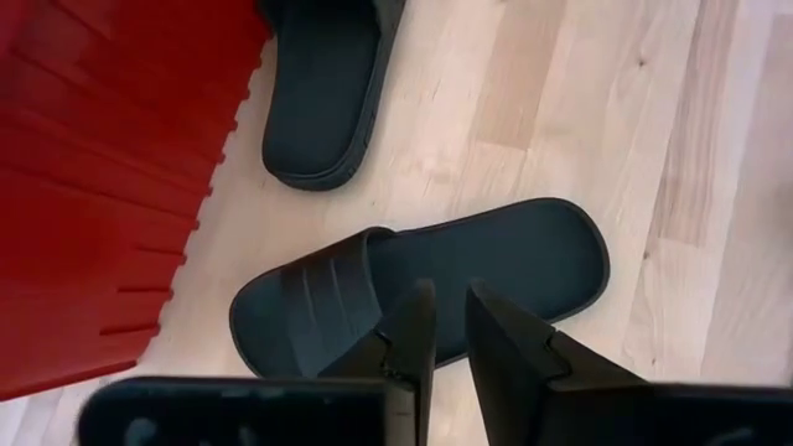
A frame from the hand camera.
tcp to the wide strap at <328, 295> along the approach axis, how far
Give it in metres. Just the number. 0.128
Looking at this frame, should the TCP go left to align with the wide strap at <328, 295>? Yes
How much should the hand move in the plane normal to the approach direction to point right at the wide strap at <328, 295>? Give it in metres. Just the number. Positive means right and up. -0.056, -0.072
